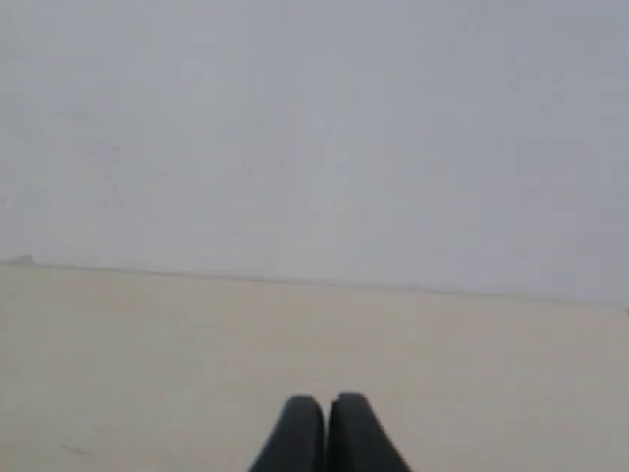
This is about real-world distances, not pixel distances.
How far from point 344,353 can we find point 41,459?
0.248m

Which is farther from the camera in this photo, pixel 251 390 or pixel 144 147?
pixel 144 147

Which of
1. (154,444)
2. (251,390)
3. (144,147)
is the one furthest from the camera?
(144,147)

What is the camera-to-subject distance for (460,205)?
0.671 m

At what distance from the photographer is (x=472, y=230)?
2.242 feet

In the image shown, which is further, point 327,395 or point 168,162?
point 168,162

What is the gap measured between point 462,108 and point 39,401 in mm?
406

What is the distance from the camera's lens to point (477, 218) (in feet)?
2.221

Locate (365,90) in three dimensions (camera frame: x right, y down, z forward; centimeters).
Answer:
(4.3, -12.2, 62.1)

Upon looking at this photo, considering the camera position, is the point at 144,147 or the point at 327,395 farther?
the point at 144,147

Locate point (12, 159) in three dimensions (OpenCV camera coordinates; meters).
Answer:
(-0.263, -0.067, 0.656)

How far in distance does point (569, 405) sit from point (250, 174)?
0.332 m

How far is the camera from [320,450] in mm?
96

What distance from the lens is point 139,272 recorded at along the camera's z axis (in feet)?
2.329

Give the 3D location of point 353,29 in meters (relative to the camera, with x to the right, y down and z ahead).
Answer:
(0.031, -0.167, 0.597)

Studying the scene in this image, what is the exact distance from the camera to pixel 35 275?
69.2cm

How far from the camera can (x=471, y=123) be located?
633mm

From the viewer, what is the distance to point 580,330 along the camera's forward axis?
68.4 cm

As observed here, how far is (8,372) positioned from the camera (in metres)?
0.564

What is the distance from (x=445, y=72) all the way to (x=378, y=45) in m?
0.061

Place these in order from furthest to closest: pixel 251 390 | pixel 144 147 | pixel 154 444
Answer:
pixel 144 147, pixel 251 390, pixel 154 444

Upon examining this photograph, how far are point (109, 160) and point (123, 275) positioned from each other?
11.5cm

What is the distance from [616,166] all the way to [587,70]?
95mm
